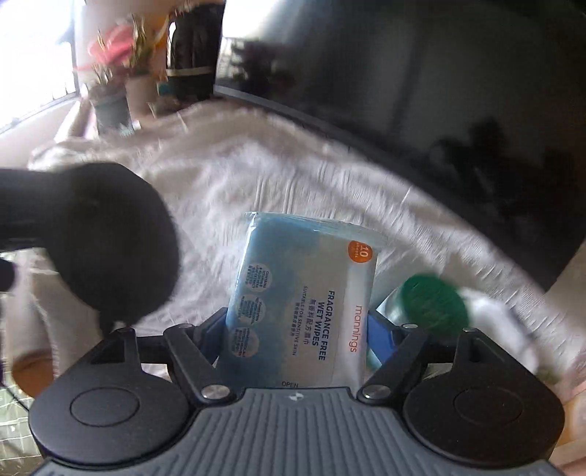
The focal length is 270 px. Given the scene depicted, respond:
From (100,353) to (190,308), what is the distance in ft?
0.617

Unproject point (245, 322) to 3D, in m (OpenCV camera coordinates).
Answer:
(-0.019, 0.032, 0.105)

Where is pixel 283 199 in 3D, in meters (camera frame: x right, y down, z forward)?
(-0.010, -0.049, 0.295)

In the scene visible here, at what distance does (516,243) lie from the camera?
7.64 inches

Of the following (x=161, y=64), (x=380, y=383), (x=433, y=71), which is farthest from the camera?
(x=161, y=64)

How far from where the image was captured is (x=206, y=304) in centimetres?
25.0

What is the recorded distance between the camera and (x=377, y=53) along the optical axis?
248mm

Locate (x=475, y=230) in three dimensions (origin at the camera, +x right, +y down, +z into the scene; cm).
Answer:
(18.5, -1.4, 23.1)

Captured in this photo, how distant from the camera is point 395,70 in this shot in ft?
0.793

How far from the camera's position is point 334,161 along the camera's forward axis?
0.366 m

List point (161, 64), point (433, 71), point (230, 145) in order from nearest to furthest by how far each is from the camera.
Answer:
point (433, 71) < point (230, 145) < point (161, 64)

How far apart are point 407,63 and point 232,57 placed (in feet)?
1.303

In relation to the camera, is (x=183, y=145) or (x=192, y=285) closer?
(x=192, y=285)

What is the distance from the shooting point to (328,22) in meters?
0.275

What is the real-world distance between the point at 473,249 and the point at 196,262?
310 mm

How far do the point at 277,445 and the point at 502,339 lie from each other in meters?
0.208

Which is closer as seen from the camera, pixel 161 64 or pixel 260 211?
pixel 260 211

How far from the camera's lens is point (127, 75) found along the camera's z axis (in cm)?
47.1

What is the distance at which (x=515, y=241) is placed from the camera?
19.5 centimetres

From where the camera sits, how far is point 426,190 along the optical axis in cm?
27.0

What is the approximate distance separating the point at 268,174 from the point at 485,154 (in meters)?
0.239

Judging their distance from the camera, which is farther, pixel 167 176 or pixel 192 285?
pixel 167 176

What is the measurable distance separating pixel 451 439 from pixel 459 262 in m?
0.265
